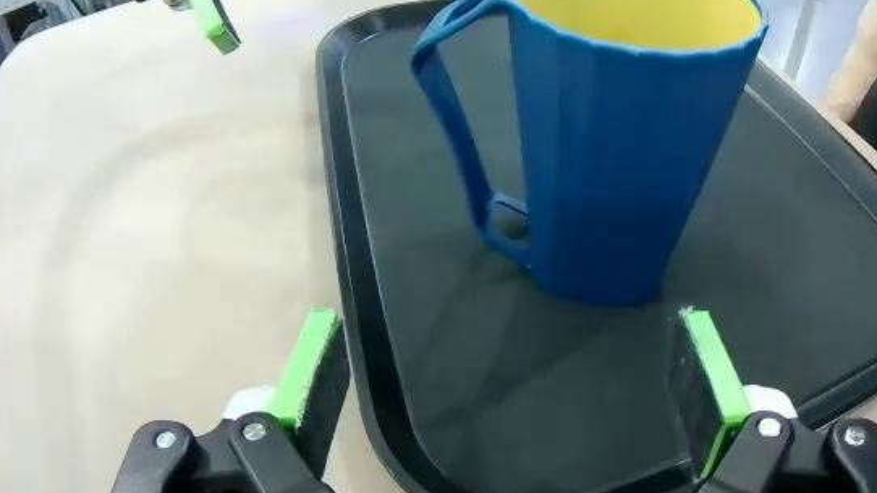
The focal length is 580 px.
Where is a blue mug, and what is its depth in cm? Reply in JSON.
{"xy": [625, 21], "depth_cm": 20.1}
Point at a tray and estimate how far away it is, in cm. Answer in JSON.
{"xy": [516, 409], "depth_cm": 18.9}
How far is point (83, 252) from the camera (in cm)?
23.6
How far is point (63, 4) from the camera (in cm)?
113.1
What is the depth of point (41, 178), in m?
0.28
